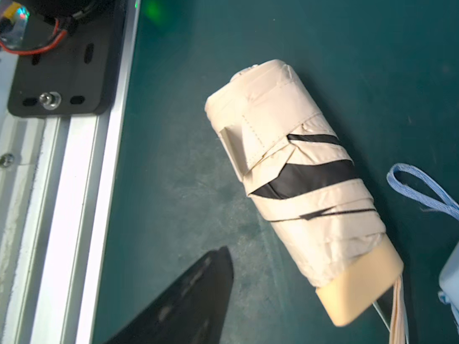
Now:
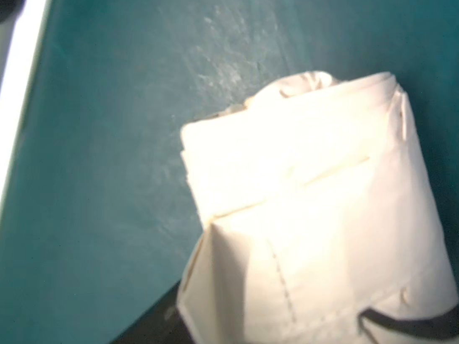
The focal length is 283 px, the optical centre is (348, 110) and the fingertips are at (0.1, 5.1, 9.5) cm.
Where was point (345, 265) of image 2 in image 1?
[277, 122]
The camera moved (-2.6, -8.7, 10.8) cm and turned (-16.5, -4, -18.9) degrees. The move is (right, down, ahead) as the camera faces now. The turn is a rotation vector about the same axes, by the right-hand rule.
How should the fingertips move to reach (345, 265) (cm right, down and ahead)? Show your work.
Match in image 1: (277, 122)
Lens distortion: small
Corrected for the turn = (277, 122) rotated by (16.5, 4, 18.9) degrees = (309, 20)
Shift in y = 20 - 265 = -245 px
Pixels from centre = 20 - 110 = -90 px
Depth = (focal length × move down - pixels from centre × move ahead) / shift = (283 × (-8.7) - (-90) × 10.8) / (-245) = (-2462.1 - (-972)) / (-245) = -1490.1 / (-245) = 6.1 cm
Right of the camera ≈ -0.1 cm
Down from the camera ≈ 3.1 cm
Offset = (right, down, depth) - fingertips = (-0.1, 3.1, 6.1) - (0.1, 5.1, 9.5) = (-0.2, -2.0, -3.4) cm
Between the fingers? no
